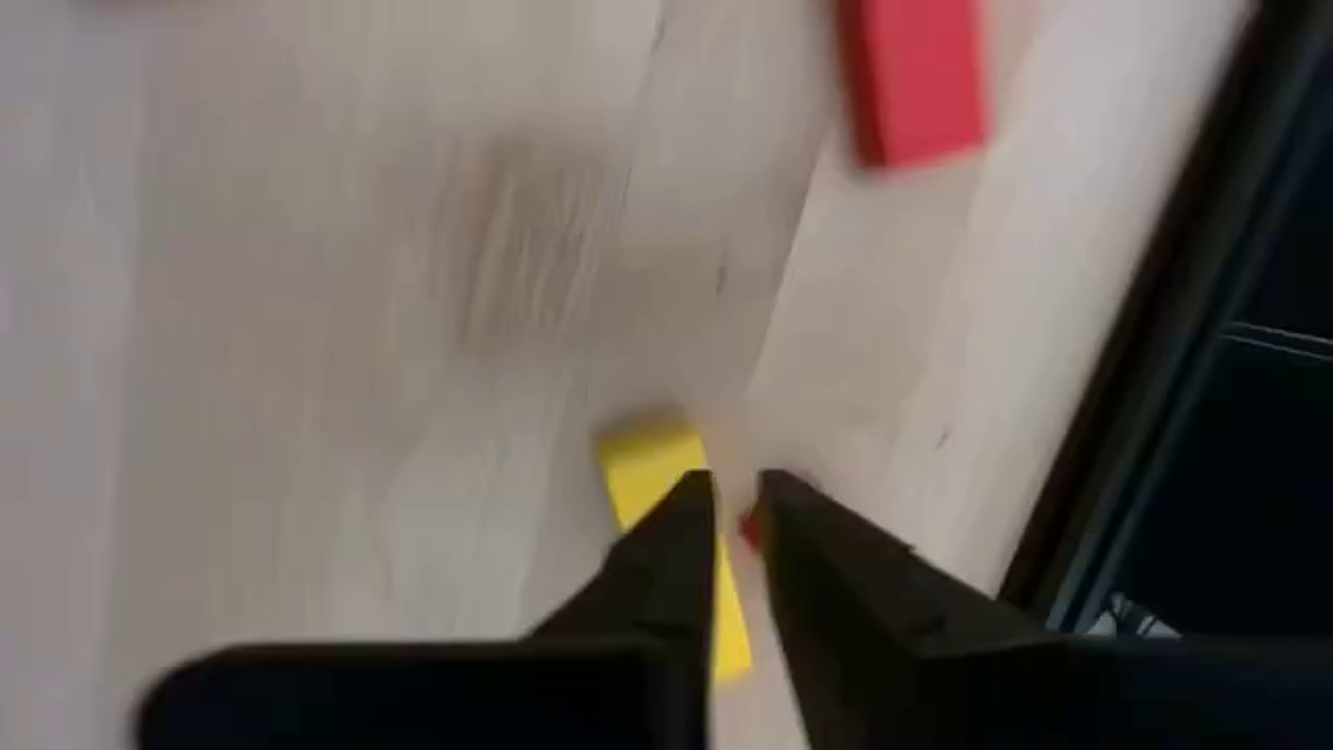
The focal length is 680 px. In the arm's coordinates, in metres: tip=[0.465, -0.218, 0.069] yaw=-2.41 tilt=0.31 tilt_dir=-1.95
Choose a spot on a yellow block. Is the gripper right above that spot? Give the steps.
Yellow block: pixel (650, 457)
Where the gripper would land: (636, 391)
Gap right in the image ≈ 0.001 m
Gap up in the image ≈ -0.014 m
Image right, in the arm's axes = (cos(yaw), sin(yaw)) = (cos(-2.41), sin(-2.41)) = (-0.744, -0.668)
Image up, in the arm's axes = (-sin(yaw), cos(yaw)) = (0.668, -0.744)
Move = gap right * image right + gap up * image up = 0.001 * (-0.744, -0.668) + (-0.014) * (0.668, -0.744) = (-0.010, 0.010) m
Goal = tip + move = (0.465, -0.218) + (-0.010, 0.010) = (0.455, -0.208) m
Distance to move = sqrt((-0.010)^2 + 0.010^2) = 0.014 m
Lined up (within 0.02 m)? 0.014 < 0.02, so yes
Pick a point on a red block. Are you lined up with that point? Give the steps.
Red block: pixel (909, 38)
Where the gripper would land: (636, 391)
Gap right in the image ≈ 0.058 m
Gap up in the image ≈ 0.085 m
Image right, in the arm's axes = (cos(yaw), sin(yaw)) = (cos(-2.41), sin(-2.41)) = (-0.744, -0.668)
Image up, in the arm's axes = (-sin(yaw), cos(yaw)) = (0.668, -0.744)
Move = gap right * image right + gap up * image up = 0.058 * (-0.744, -0.668) + 0.085 * (0.668, -0.744) = (0.014, -0.102) m
Goal = tip + move = (0.465, -0.218) + (0.014, -0.102) = (0.479, -0.320) m
Distance to move = sqrt(0.014^2 + (-0.102)^2) = 0.103 m
Lined up (within 0.02 m)? 0.103 >= 0.02, so no
